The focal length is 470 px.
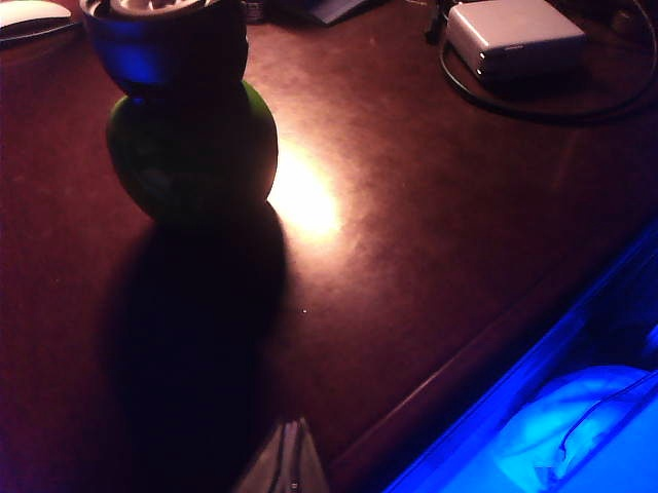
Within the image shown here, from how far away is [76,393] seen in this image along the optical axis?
187mm

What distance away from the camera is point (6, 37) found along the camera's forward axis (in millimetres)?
429

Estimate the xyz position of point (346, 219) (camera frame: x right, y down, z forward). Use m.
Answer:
(0.007, -0.014, 0.254)

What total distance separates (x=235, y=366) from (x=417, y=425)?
0.077 m

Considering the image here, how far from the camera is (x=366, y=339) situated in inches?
7.92

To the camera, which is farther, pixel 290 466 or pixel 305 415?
pixel 305 415

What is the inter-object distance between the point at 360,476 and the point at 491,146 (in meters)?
0.215

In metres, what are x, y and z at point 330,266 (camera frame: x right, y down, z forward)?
(-0.002, 0.011, 0.231)

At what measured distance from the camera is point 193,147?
0.199 metres

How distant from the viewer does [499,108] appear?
0.324m

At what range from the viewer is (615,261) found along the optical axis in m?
0.237

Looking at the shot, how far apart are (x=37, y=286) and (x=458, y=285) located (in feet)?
0.663

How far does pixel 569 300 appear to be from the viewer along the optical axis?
0.721ft

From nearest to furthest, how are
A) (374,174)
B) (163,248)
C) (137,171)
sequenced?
(137,171) → (163,248) → (374,174)

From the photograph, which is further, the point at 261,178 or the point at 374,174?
the point at 374,174

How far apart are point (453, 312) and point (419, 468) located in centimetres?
6.6

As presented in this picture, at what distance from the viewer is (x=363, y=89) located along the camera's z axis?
354 mm

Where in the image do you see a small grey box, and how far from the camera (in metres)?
(514, 35), 0.342 metres
